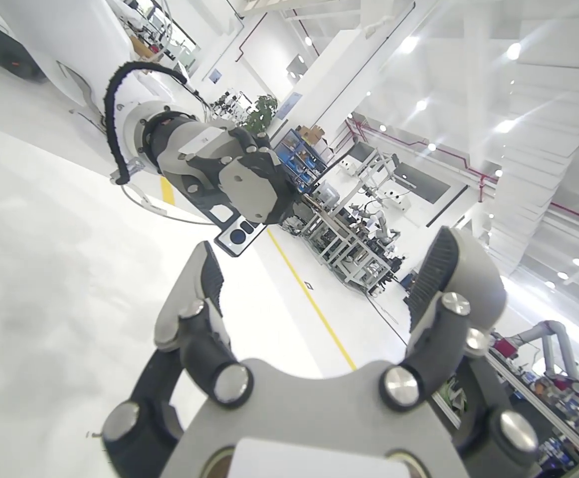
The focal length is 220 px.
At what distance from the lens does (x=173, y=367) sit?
8.0cm

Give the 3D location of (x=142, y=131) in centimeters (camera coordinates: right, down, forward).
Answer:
(-13.9, -10.4, 22.9)

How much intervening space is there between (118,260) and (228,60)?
8082 mm

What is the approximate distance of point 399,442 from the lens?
0.154ft

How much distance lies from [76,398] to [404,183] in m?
7.99

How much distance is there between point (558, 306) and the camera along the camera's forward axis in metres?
4.93

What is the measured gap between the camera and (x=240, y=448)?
4.8 cm

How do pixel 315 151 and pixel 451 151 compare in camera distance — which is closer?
pixel 315 151

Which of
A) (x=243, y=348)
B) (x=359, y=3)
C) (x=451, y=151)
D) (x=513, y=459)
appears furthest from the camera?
(x=451, y=151)

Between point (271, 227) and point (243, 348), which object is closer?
point (243, 348)

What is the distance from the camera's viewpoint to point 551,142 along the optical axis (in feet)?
11.08

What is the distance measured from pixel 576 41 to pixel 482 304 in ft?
18.49

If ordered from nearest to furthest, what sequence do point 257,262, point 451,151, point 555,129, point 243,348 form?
point 243,348 < point 257,262 < point 555,129 < point 451,151

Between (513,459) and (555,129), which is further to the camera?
(555,129)

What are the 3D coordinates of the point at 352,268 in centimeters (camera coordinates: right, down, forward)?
(125.1, 55.4, 423.0)

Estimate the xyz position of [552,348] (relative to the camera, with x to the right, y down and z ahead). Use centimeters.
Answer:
(299.8, 124.2, 220.8)

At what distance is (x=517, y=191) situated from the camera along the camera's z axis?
4462 millimetres

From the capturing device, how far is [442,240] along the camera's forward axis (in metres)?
0.08

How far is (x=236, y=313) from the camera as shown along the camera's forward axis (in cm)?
47.5

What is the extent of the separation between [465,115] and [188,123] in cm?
672.1

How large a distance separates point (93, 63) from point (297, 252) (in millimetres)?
3399

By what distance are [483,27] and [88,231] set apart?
6.12 metres

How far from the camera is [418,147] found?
6369 millimetres
